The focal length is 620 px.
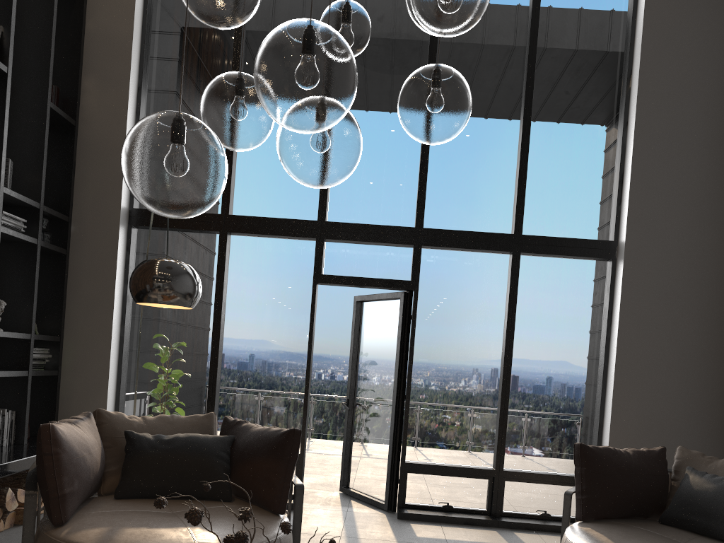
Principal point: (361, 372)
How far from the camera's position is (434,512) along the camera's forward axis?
5.35 meters

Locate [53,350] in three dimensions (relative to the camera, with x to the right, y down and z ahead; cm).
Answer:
(-265, -19, 531)

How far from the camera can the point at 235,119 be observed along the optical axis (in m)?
1.91

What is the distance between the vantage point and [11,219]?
4.63m

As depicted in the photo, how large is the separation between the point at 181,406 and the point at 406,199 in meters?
2.73

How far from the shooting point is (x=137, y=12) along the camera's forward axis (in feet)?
17.5

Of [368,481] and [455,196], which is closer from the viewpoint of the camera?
[455,196]

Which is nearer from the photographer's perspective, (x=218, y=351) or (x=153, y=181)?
(x=153, y=181)

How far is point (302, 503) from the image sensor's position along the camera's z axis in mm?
3671

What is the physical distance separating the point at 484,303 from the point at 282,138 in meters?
4.04

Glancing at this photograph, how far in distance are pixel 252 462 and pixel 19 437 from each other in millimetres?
2376

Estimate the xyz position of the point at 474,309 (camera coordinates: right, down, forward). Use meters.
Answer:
(0.99, -0.56, 5.48)

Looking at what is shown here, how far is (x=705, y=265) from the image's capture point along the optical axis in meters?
5.14

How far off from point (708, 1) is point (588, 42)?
3.11 ft

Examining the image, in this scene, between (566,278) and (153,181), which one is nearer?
(153,181)

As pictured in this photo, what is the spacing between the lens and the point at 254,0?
170 cm

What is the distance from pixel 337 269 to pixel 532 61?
2.44m

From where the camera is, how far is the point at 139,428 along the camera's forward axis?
388 cm

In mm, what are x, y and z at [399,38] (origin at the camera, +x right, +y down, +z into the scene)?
(335, -2955, 5479)

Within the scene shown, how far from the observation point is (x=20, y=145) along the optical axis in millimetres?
4844

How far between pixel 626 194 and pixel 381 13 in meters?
2.67
